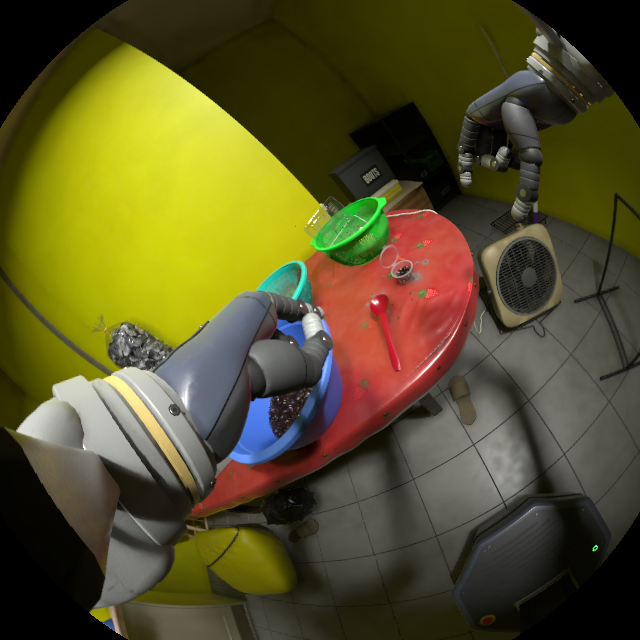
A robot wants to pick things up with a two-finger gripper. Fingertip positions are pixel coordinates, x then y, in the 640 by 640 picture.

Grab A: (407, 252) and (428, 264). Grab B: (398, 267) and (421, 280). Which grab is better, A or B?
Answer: B

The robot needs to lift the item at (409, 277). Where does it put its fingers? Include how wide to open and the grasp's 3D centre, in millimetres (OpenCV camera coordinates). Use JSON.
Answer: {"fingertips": [[395, 283], [417, 269]], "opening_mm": 58, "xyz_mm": [186, -94, 455]}

